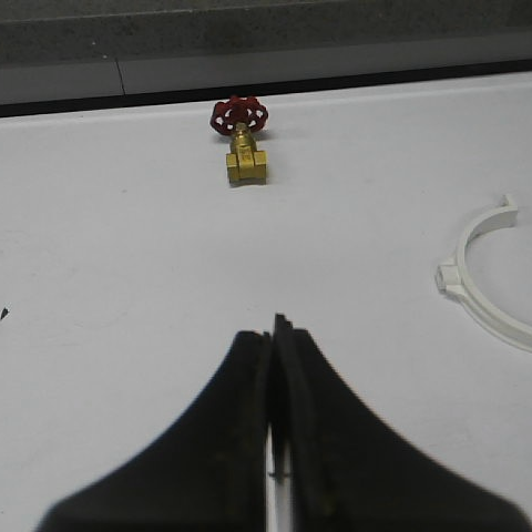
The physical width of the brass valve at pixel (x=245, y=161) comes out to 3.1 cm.
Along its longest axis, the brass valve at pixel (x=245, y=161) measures 5.2 cm.
